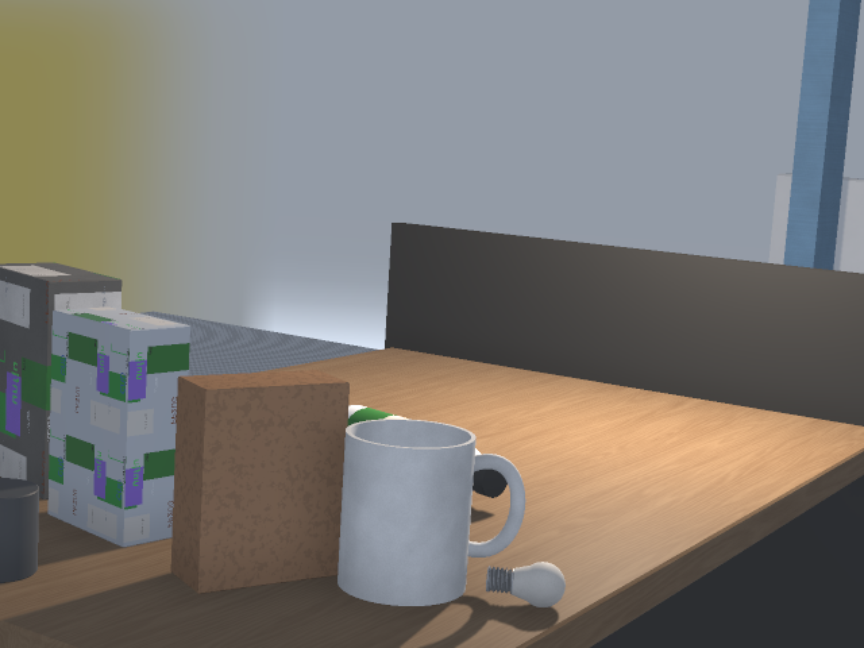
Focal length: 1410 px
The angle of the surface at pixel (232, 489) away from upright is 0°.
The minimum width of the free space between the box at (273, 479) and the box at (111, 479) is 6 cm.
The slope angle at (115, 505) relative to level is 90°.
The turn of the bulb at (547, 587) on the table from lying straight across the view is 9°.
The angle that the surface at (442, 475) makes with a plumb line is 0°.
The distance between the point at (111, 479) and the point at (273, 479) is 14 cm.
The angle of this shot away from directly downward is 82°.
